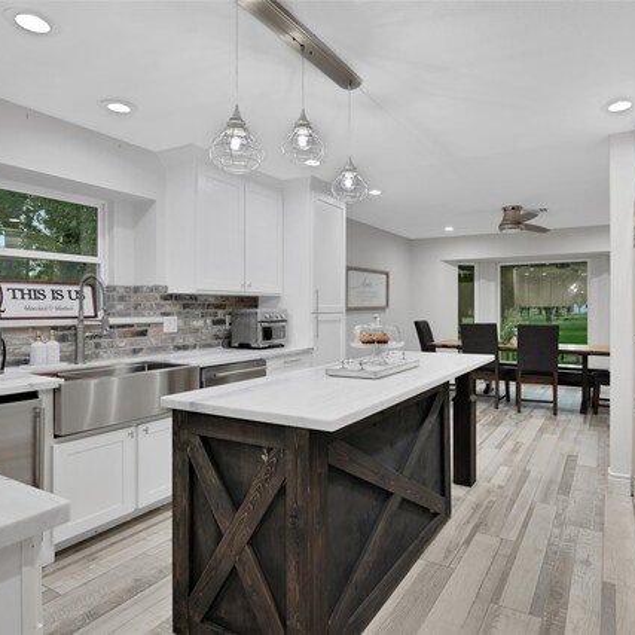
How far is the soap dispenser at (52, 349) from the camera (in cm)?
299.6
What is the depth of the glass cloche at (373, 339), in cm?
255.1
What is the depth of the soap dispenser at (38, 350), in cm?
292.8
